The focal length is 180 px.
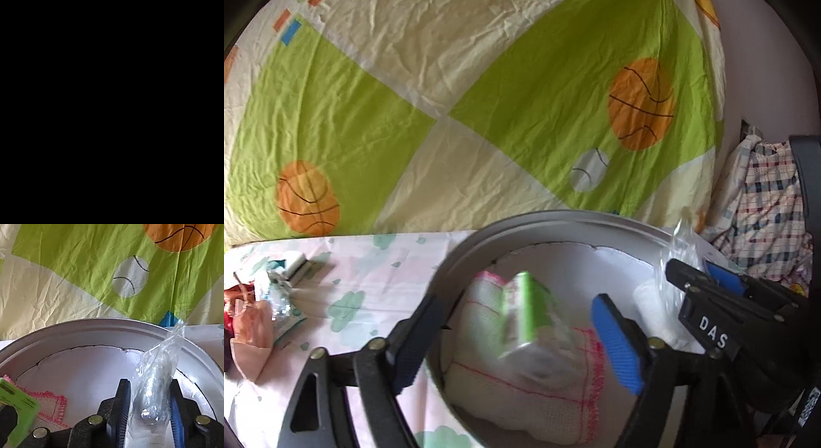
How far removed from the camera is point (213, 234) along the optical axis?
23.0cm

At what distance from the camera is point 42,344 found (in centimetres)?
24.7

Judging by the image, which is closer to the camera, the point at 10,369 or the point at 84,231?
the point at 10,369

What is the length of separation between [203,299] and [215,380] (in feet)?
0.650

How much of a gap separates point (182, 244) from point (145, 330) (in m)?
0.155

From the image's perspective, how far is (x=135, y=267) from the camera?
278 mm

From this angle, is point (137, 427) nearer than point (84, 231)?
Yes

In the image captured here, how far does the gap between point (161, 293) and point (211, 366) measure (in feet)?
0.595

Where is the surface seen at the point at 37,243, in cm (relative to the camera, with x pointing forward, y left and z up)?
(25.9, 12.9, 14.8)

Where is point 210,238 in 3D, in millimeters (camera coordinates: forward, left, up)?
(235, -151, 161)

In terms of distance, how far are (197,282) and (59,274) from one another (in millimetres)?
238

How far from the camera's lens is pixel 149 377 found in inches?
4.44

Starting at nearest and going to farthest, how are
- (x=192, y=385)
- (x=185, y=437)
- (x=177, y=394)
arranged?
(x=185, y=437) → (x=177, y=394) → (x=192, y=385)

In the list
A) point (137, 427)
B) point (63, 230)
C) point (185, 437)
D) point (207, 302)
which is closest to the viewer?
point (185, 437)

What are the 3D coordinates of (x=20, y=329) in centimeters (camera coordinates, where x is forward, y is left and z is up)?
(36.1, 19.8, 1.3)

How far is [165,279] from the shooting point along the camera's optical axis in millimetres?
284

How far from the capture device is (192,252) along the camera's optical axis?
25.3cm

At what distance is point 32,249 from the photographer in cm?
26.3

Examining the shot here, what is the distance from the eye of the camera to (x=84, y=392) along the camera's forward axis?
0.216 meters

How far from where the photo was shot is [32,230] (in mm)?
240

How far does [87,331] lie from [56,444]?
0.635ft

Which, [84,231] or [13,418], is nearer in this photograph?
[13,418]

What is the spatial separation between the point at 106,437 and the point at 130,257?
0.260 meters
